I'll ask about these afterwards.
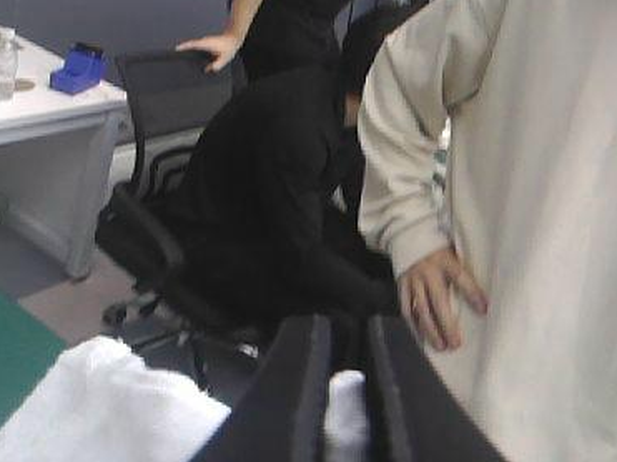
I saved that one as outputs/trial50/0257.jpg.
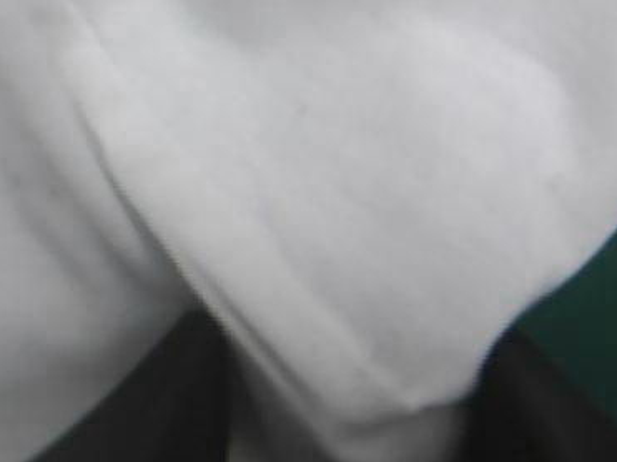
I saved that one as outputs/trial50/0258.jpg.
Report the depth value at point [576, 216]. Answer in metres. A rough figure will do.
approx. 0.1 meters
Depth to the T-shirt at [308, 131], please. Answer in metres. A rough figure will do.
approx. 0.1 meters
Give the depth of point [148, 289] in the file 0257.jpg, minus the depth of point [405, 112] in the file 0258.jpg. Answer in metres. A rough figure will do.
1.9 meters
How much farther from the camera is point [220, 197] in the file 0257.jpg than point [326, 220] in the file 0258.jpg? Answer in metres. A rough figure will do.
1.8 meters
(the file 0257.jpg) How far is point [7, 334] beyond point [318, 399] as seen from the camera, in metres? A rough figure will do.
approx. 0.9 meters
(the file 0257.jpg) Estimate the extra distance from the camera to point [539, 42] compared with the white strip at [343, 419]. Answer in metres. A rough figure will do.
approx. 0.8 meters
